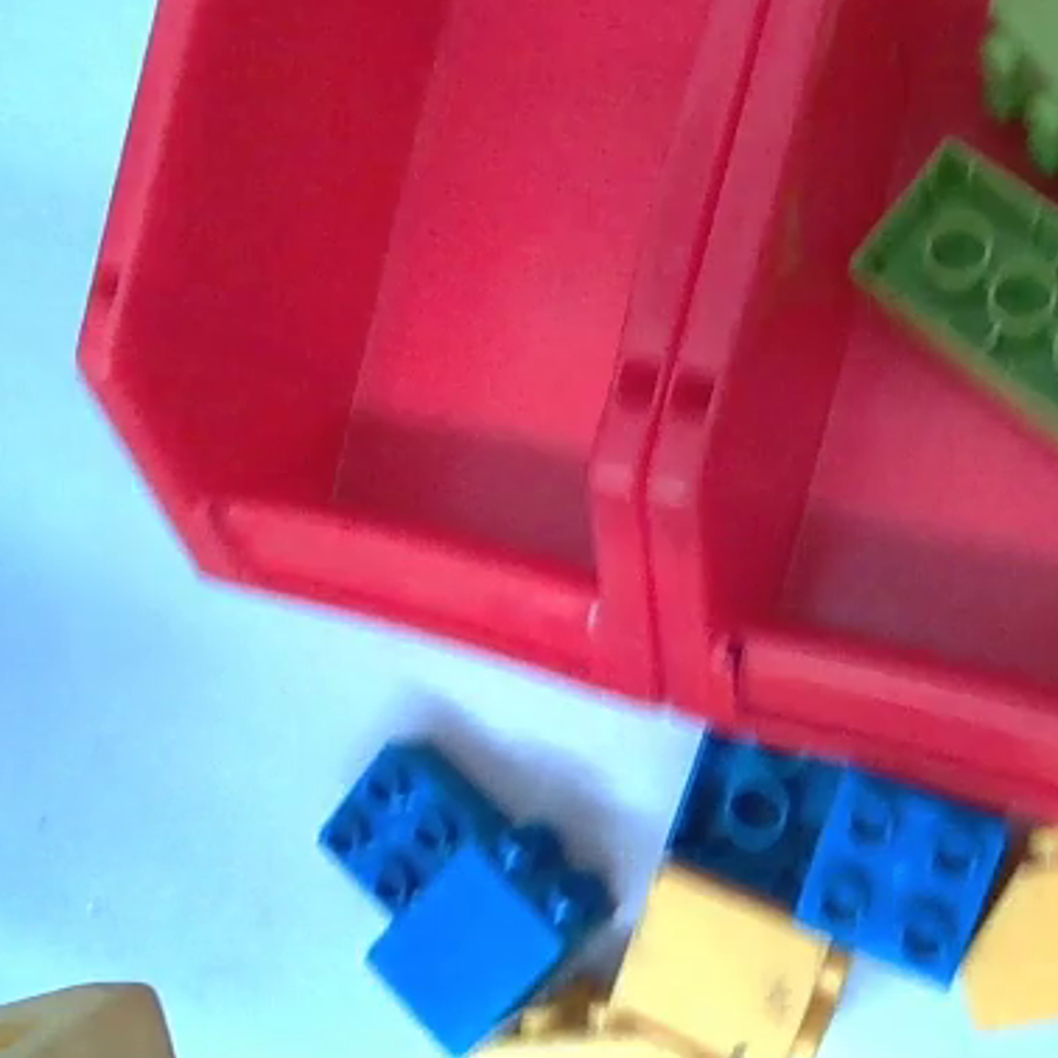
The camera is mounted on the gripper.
State which way the lime green lego at (1020, 292) must move sideways for it to be horizontally centred in the photo.
Answer: left
in the picture, is the blue brick at (908, 860) down or up relative to the lime green lego at (1020, 292)?
Answer: down
The camera is staying still. Which way should the blue brick at (908, 860) move so it's centred from side to side in the photo?
Answer: left
Quick one: the blue brick at (908, 860) narrower than 10 millimetres? (yes/no)
Answer: no
